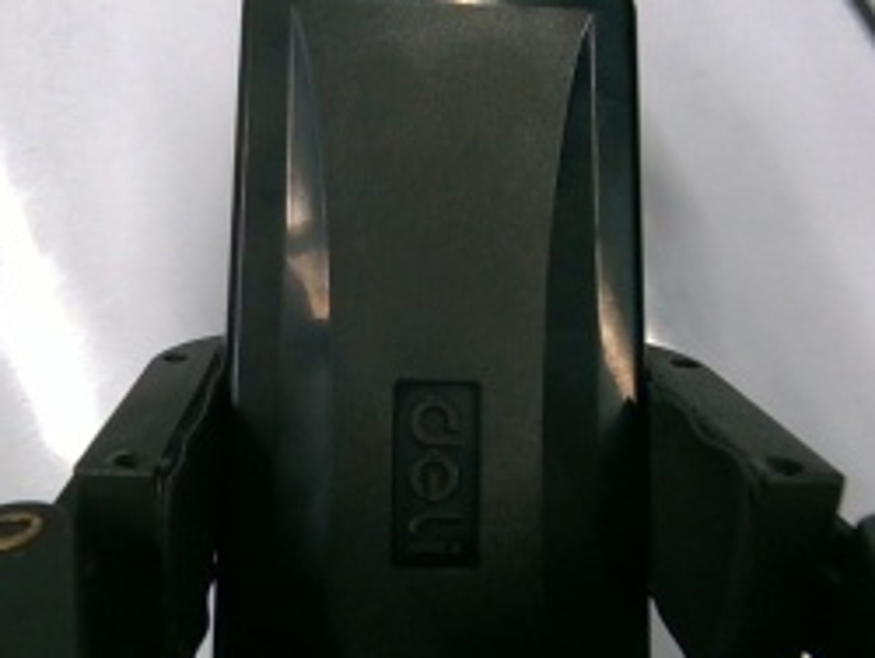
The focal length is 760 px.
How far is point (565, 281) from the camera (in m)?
0.079
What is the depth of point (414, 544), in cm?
7.4
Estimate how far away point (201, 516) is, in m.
0.072
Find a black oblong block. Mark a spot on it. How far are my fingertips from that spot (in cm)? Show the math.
Where the fingertips would meet: pixel (401, 379), depth ≈ 11.2 cm
Black oblong block: pixel (432, 614), depth ≈ 7.3 cm
Forward = object depth - fingertip depth = 7.3 - 11.2 = -3.9 cm
Right of the fingertips ≈ 0.0 cm
Down from the fingertips ≈ 2.0 cm
Distance = √(forward² + right² + down²) = √((-3.9)² + 0.0² + 2.0²) = 4.4 cm
